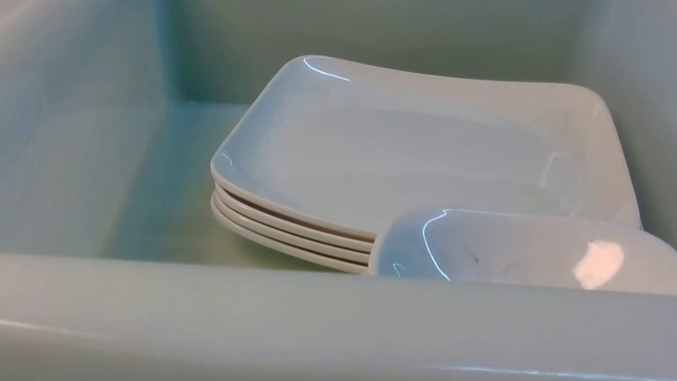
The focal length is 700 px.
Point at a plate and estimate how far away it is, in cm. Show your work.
Location: (363, 140)
Opposite edges: (229, 135), (630, 180)
Size in pixels = sqrt((630 - 229)**2 + (180 - 135)**2) = 404 px
Real size ~ 24.0 cm
Depth = focal length * real size / size in pixels = 700 * 24.0 / 404 = 41.6 cm
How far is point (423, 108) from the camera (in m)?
0.502
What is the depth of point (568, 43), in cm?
55.6
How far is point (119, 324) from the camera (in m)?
0.130
